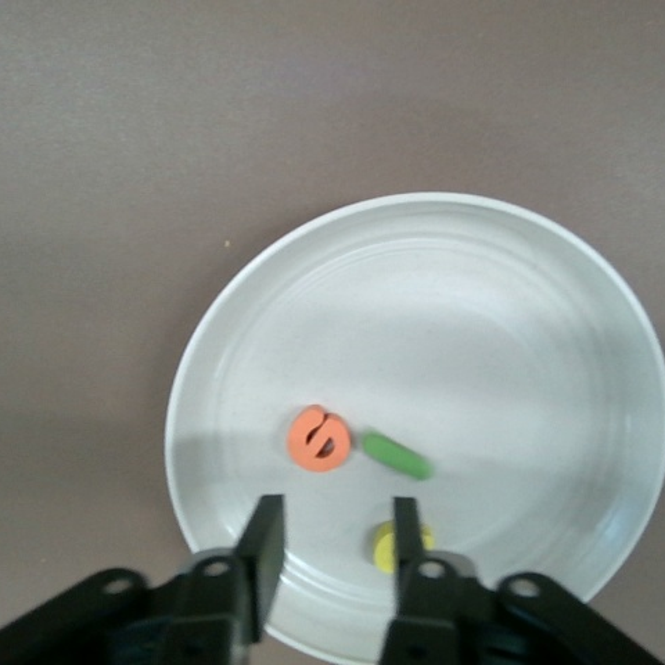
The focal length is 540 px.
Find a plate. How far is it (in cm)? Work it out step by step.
Pixel: (511, 333)
Edge pixels: (169, 493), (659, 345)
Size in the image = sqrt((659 - 169)^2 + (493 - 345)^2) = 512 px
Real size: about 19.5 cm
Depth = focal length * real size / size in the image = 540 * 19.5 / 512 = 20.6 cm
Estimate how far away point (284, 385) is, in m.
0.219
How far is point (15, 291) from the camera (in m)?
0.209
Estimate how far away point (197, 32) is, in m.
0.196
